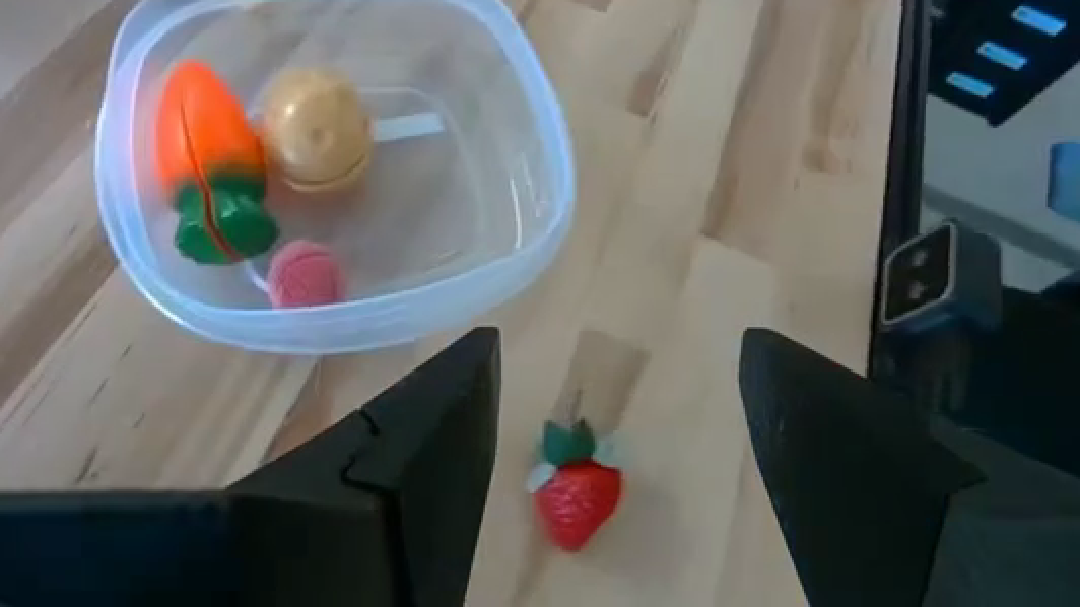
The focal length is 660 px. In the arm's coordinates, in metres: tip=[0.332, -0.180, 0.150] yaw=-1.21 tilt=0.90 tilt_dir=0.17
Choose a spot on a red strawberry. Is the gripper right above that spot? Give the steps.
Red strawberry: at (575, 496)
Going straight down, the gripper lands at: (503, 513)
Offset right in the picture ~ 0.024 m
Offset up in the picture ~ 0.005 m
Picture right, in the arm's axes = (cos(yaw), sin(yaw)) = (cos(-1.21), sin(-1.21)) = (0.353, -0.936)
Picture up, in the arm's axes = (-sin(yaw), cos(yaw)) = (0.936, 0.353)
Move = offset right * picture right + offset up * picture up = 0.024 * (0.353, -0.936) + 0.005 * (0.936, 0.353) = (0.013, -0.021) m
Target = tip + move = (0.332, -0.180) + (0.013, -0.021) = (0.345, -0.201) m
Distance to move = sqrt(0.013**2 + (-0.021)**2) = 0.025 m
Lined up (within 0.02 m)? 0.025 >= 0.02, so no
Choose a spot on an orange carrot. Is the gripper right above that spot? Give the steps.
Orange carrot: at (204, 130)
Going straight down, the gripper lands at: (503, 513)
Offset right in the picture ~ -0.128 m
Offset up in the picture ~ 0.126 m
Picture right, in the arm's axes = (cos(yaw), sin(yaw)) = (cos(-1.21), sin(-1.21)) = (0.353, -0.936)
Picture up, in the arm's axes = (-sin(yaw), cos(yaw)) = (0.936, 0.353)
Move = offset right * picture right + offset up * picture up = -0.128 * (0.353, -0.936) + 0.126 * (0.936, 0.353) = (0.073, 0.164) m
Target = tip + move = (0.332, -0.180) + (0.073, 0.164) = (0.405, -0.016) m
Distance to move = sqrt(0.073**2 + 0.164**2) = 0.180 m
Lined up (within 0.02 m)? 0.180 >= 0.02, so no
